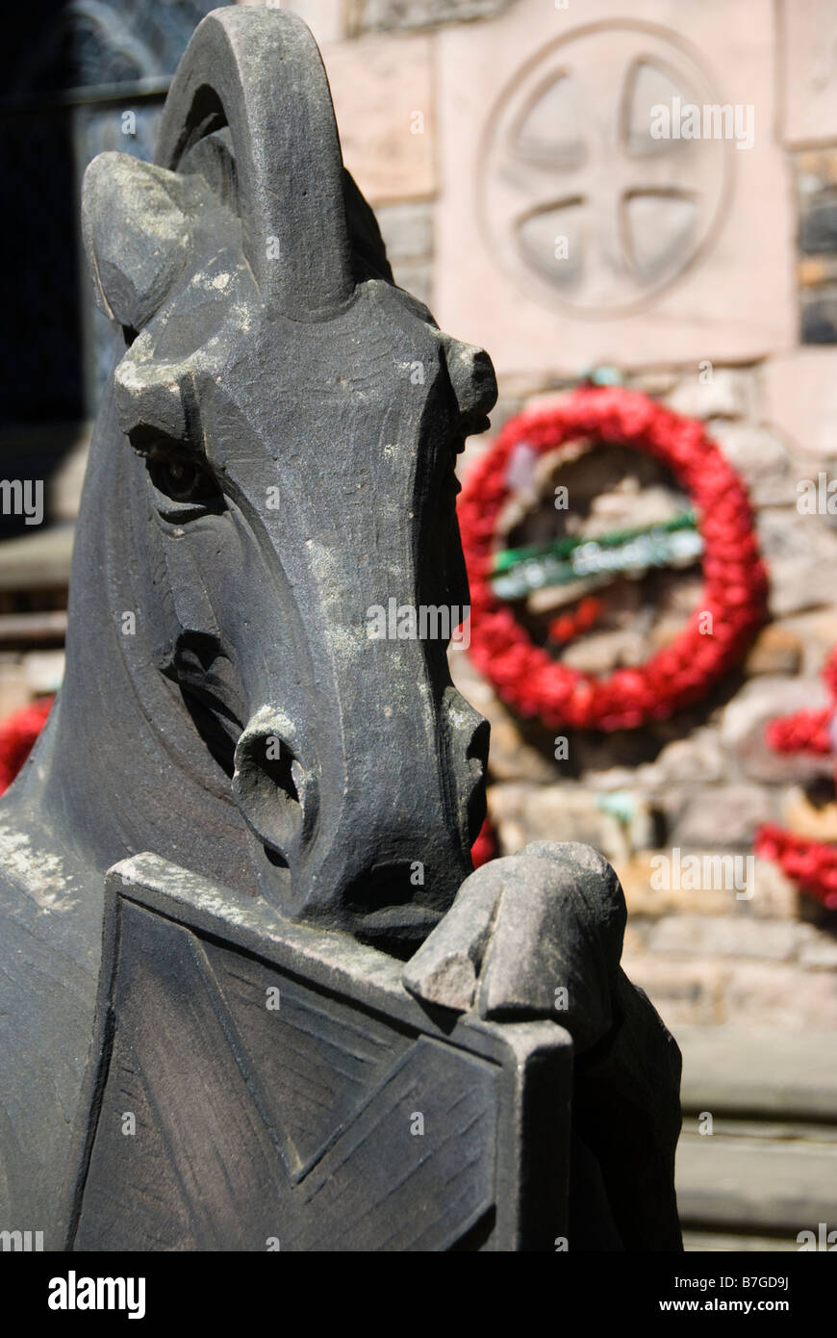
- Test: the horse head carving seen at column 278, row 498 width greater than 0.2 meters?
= yes
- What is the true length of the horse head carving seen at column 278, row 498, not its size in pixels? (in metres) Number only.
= 0.60
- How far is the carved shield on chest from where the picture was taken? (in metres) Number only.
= 1.35
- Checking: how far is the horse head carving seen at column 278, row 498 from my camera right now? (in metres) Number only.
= 1.41
